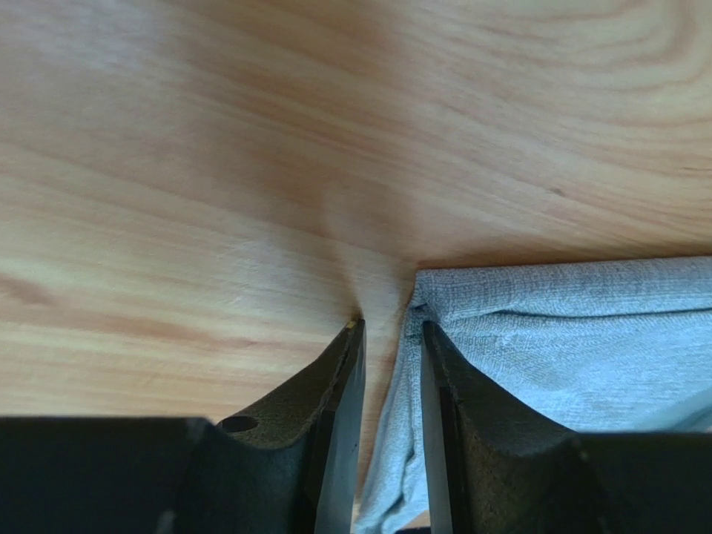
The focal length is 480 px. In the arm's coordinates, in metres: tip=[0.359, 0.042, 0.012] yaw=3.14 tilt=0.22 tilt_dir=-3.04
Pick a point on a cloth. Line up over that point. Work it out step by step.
Cloth: at (641, 343)
Where the gripper would land: (389, 320)
Error right in the picture ≈ 0.100 m
Error up in the picture ≈ -0.036 m
Picture right, in the arm's axes = (cos(yaw), sin(yaw)) = (cos(3.14), sin(3.14)) = (-1.000, 0.002)
Picture up, in the arm's axes = (-sin(yaw), cos(yaw)) = (-0.002, -1.000)
Move = error right · picture right + error up · picture up = 0.100 · (-1.000, 0.002) + (-0.036) · (-0.002, -1.000) = (-0.100, 0.036) m
Target = tip + move = (0.359, 0.042) + (-0.100, 0.036) = (0.259, 0.078) m
Length of the move = √((-0.100)² + 0.036²) = 0.106 m
Lined up before moving (within 0.02 m)? 0.106 ≥ 0.02, so no
